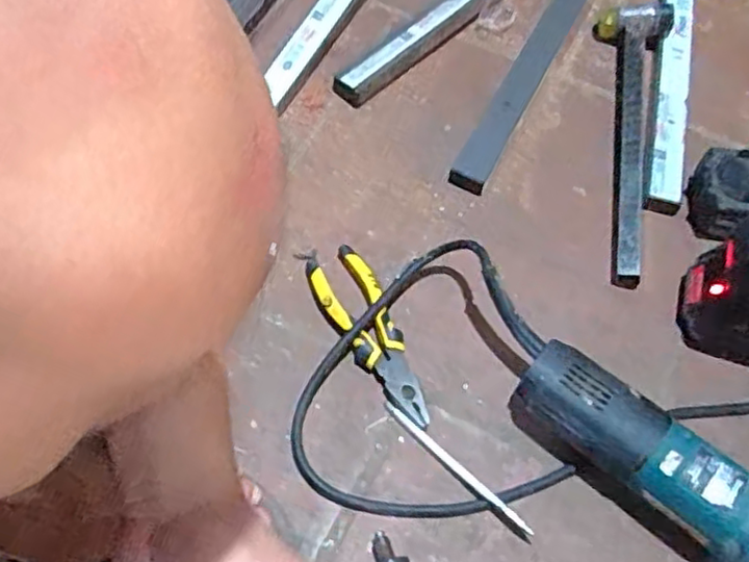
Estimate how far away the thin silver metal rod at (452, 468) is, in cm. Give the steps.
Edge pixels: (385, 405), (532, 536)
Actual span across the view ≈ 15.7 cm
Span in pixels = √((532 - 385)² + (536 - 405)²) = 197 px
Focal length ≈ 700 px
Distance = focal length · actual span / span in pixels = 700 · 15.7 / 197 = 55.8 cm
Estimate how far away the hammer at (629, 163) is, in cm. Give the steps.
Edge pixels: (643, 3), (611, 284)
Actual span across the view ≈ 28.8 cm
Span in pixels = √((643 - 611)² + (284 - 3)²) = 283 px
Distance = focal length · actual span / span in pixels = 700 · 28.8 / 283 = 71.2 cm
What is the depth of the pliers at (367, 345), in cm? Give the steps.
Edge pixels: (341, 246), (423, 430)
Actual span across the view ≈ 17.3 cm
Span in pixels = √((423 - 341)² + (430 - 246)²) = 201 px
Distance = focal length · actual span / span in pixels = 700 · 17.3 / 201 = 60.2 cm
